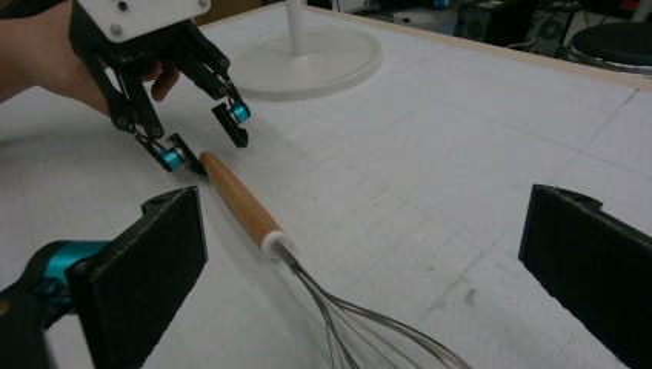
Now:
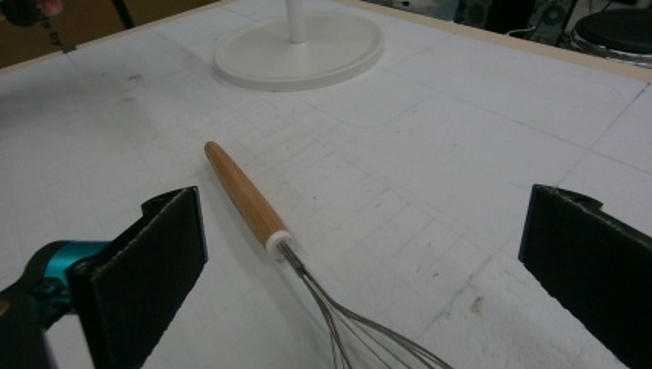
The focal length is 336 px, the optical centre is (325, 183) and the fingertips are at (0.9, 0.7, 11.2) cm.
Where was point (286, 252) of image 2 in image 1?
[281, 251]
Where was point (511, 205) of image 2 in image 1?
[504, 204]
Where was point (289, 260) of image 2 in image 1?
[285, 259]
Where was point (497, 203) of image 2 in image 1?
[491, 202]
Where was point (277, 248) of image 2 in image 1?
[272, 247]
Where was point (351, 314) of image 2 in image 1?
[347, 305]
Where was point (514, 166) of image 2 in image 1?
[508, 168]
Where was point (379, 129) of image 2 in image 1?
[377, 135]
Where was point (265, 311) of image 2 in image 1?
[261, 308]
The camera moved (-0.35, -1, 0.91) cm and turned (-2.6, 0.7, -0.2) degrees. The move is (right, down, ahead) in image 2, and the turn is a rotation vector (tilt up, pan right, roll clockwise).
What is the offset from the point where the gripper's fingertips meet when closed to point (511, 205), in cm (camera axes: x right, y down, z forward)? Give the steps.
Match in image 1: (504, 204)
Lens distortion: small
Corrected for the turn = (504, 204) rotated by (2.6, -0.7, 0.2) degrees = (498, 189)
Disparity in y = 189 - 205 = -16 px
Pixels from centre = 189 - 183 = 6 px
Depth = (focal length · move down - pixels from centre · move ahead) / disparity = (336 · (-1) - 6 · 0.91) / (-16) = (-336 - 5.46) / (-16) = -341.46 / (-16) = 21.3 cm
Right of the camera = (x - centre x) · depth / focal length = (511 - 325) · 21.3 / 336 = 11.8 cm
Down from the camera = (y - centre y) · depth / focal length = (205 - 183) · 21.3 / 336 = 1.4 cm
From the fingertips = (right, down, depth) - fingertips = (11.8, 1.4, 21.3) - (0.9, 0.7, 11.2) = (10.9, 0.7, 10.1) cm
Is that point where the fingertips would close? no
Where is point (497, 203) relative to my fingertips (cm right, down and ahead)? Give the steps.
Match in image 1: (491, 202)
Lens distortion: small
Corrected for the turn = (491, 202) rotated by (2.6, -0.7, 0.2) degrees = (486, 187)
Disparity in y = 187 - 203 = -16 px
Pixels from centre = 187 - 183 = 4 px
Depth = (focal length · move down - pixels from centre · move ahead) / disparity = (336 · (-1) - 4 · 0.91) / (-16) = (-336 - 3.64) / (-16) = -339.64 / (-16) = 21.2 cm
Right of the camera = (x - centre x) · depth / focal length = (497 - 325) · 21.2 / 336 = 10.9 cm
Down from the camera = (y - centre y) · depth / focal length = (203 - 183) · 21.2 / 336 = 1.3 cm
From the fingertips = (right, down, depth) - fingertips = (10.9, 1.3, 21.2) - (0.9, 0.7, 11.2) = (10.0, 0.6, 10.0) cm
Is that point where the fingertips would close? no
